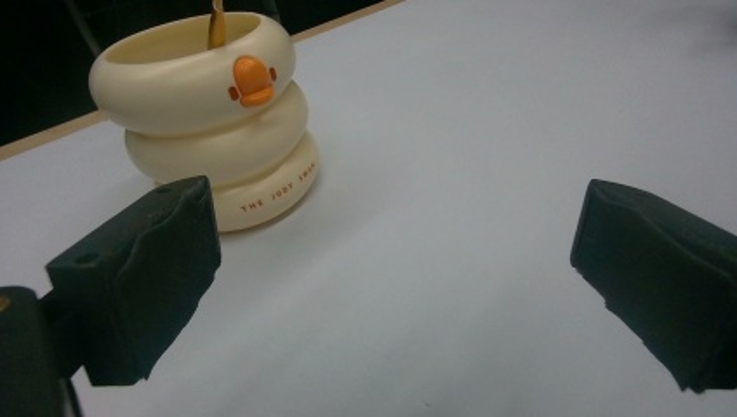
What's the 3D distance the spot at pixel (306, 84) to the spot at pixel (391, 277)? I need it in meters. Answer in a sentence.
Between the spot at pixel (306, 84) and the spot at pixel (391, 277), the distance is 0.279 m.
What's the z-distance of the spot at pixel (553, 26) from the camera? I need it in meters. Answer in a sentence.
Relative to the camera, the spot at pixel (553, 26) sits at a depth of 0.462 m.
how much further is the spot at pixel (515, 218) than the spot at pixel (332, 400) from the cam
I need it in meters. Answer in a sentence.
Measured from the camera, the spot at pixel (515, 218) sits behind the spot at pixel (332, 400) by 0.065 m.
